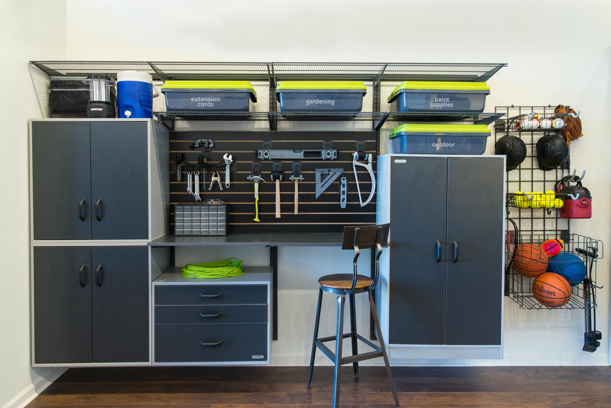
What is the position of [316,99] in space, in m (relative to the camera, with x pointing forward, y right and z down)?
(2.32, 0.08, -0.74)

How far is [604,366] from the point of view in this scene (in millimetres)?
2695

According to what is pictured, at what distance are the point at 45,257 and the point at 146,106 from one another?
1217 millimetres

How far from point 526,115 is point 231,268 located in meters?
2.55

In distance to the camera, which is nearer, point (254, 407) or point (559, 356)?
point (254, 407)

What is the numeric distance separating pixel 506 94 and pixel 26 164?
11.8 ft

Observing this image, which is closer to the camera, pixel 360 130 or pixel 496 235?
pixel 496 235

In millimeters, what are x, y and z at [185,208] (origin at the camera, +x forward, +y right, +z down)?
(2465, -904, 37)

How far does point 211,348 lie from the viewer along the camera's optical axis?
88.4 inches

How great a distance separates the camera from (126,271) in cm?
222

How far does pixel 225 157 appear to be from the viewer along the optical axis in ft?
8.50

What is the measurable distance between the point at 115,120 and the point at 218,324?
1.54 m

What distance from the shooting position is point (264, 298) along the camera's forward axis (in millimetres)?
2268

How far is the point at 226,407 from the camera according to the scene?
2145mm

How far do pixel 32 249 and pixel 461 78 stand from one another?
3403 millimetres

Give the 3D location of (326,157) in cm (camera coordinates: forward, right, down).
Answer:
(262, 17, -37)

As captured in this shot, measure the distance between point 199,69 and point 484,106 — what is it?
7.38ft

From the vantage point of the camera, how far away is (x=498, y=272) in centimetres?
227

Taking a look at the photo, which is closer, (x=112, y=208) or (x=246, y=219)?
(x=112, y=208)

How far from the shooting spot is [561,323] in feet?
8.98

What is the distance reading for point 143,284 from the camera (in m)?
2.24
